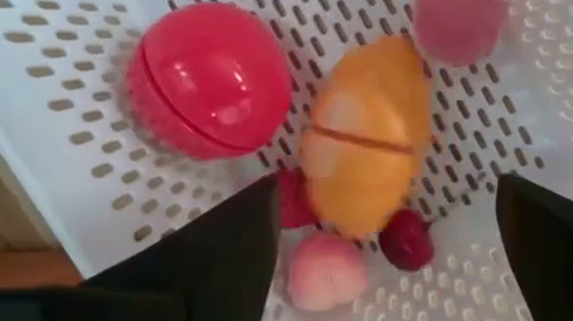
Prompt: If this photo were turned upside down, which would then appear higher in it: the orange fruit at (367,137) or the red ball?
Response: The orange fruit.

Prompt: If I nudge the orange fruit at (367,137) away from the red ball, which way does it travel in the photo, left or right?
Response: Right.

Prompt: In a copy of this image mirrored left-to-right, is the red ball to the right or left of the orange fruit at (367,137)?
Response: Right.

